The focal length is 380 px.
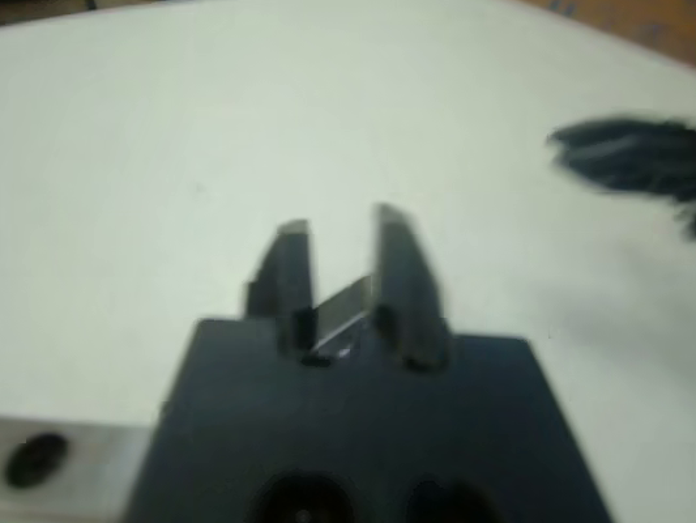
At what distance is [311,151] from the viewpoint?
0.981 ft

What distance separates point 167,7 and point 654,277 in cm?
59.2

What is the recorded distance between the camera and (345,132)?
322 millimetres

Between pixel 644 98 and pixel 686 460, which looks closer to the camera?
pixel 686 460

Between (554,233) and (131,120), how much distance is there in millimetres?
329

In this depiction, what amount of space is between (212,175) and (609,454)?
0.270 metres

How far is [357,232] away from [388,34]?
370mm

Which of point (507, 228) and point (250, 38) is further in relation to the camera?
point (250, 38)

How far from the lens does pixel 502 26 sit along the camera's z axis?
0.558m

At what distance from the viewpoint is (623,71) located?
49.0 cm

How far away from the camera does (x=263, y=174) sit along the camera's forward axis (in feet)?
0.897

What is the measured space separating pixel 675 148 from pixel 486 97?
0.847 ft

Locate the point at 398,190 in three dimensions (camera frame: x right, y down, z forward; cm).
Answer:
(3.6, -5.1, 27.7)

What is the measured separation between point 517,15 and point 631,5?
507 millimetres

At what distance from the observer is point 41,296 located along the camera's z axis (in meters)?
0.190

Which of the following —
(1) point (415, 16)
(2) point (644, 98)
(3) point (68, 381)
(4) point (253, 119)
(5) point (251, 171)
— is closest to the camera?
(3) point (68, 381)

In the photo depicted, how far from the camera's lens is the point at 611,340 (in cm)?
20.8

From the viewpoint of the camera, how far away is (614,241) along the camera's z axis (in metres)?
0.264

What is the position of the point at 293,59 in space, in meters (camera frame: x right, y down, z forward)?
(-0.059, -0.218, 0.411)

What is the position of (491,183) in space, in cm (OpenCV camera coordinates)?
(10.9, -5.9, 29.4)

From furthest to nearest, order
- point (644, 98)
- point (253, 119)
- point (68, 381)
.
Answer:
point (644, 98) → point (253, 119) → point (68, 381)

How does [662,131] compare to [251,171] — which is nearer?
[662,131]

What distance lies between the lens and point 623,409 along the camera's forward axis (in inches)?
7.17
